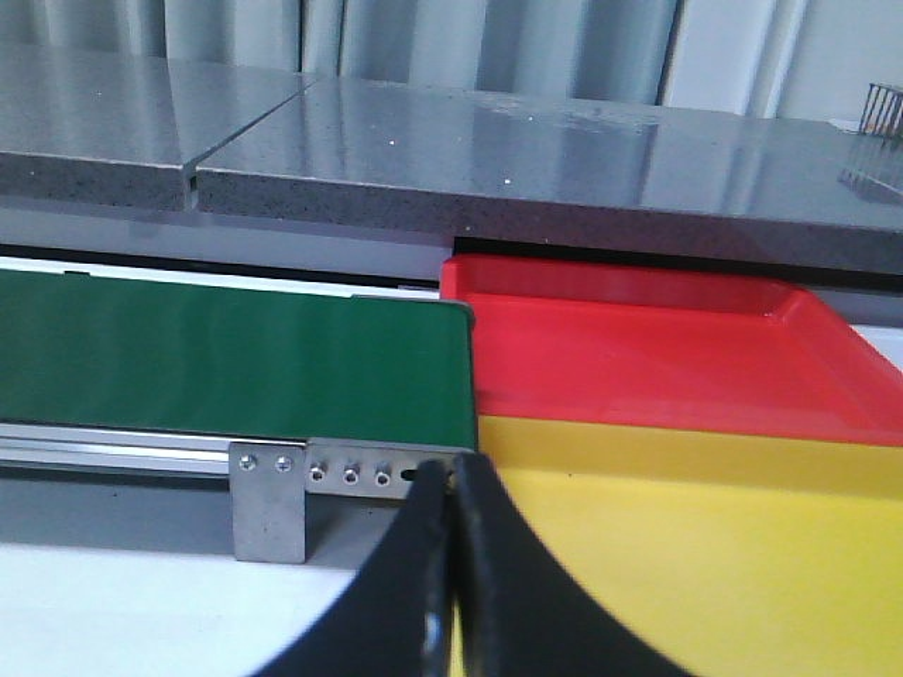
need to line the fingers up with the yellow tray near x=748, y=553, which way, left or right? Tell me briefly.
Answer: Easy: right.
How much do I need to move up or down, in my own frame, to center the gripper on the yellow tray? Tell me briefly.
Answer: About 16.7 centimetres down.
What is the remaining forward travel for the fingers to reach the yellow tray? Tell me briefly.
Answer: About 19.9 centimetres.
